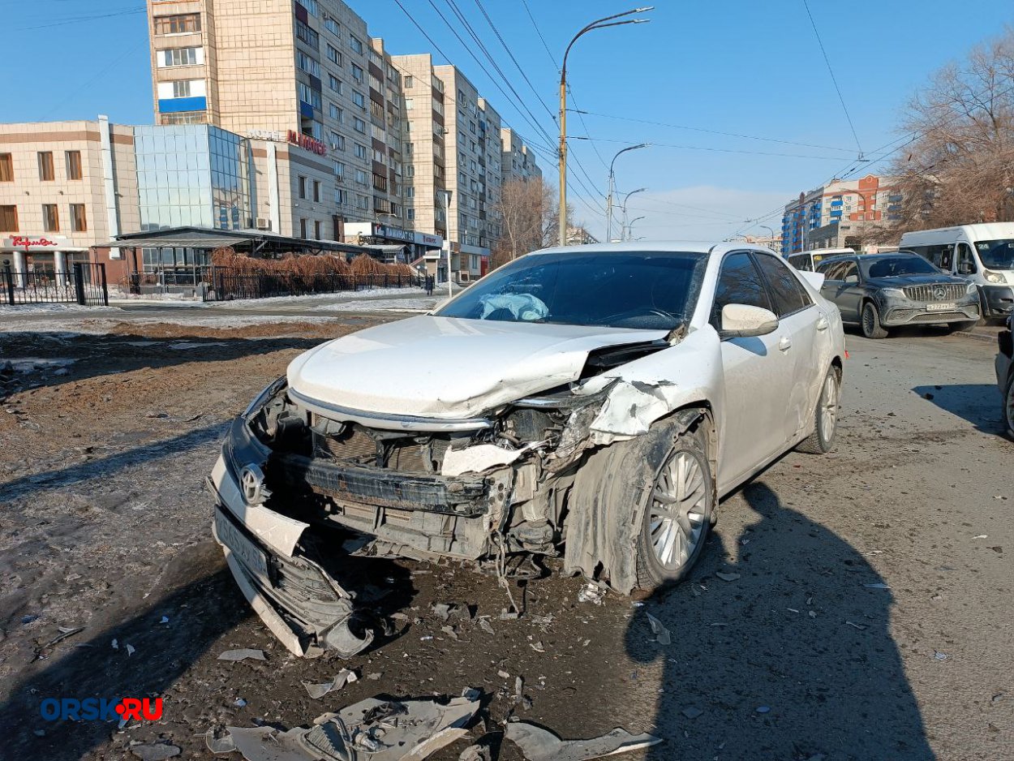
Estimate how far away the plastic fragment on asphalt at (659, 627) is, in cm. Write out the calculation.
Edge pixels: (648, 612), (663, 645)
True size ≈ 14.7 cm
Size in pixels = √((663 - 648)² + (645 - 612)²) = 36 px
Focal length ≈ 710 px
Depth = focal length · true size / size in pixels = 710 · 14.7 / 36 = 289.9 cm
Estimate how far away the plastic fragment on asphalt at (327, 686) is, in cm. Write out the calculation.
Edge pixels: (307, 692), (356, 675)
True size ≈ 18.3 cm
Size in pixels = √((356 - 307)² + (692 - 675)²) = 52 px
Depth = focal length · true size / size in pixels = 710 · 18.3 / 52 = 249.9 cm
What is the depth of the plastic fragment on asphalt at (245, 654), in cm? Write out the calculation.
Edge pixels: (218, 657), (265, 655)
True size ≈ 17.8 cm
Size in pixels = √((265 - 218)² + (657 - 655)²) = 47 px
Depth = focal length · true size / size in pixels = 710 · 17.8 / 47 = 268.9 cm
